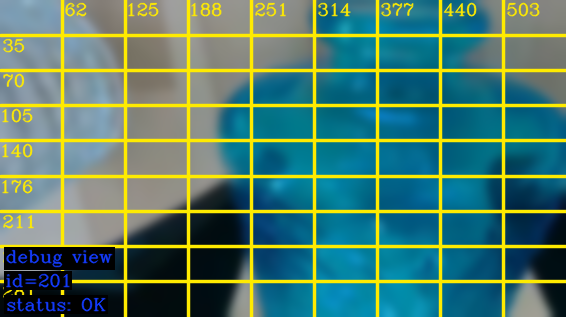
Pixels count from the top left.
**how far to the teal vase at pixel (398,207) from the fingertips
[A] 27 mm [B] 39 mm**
B

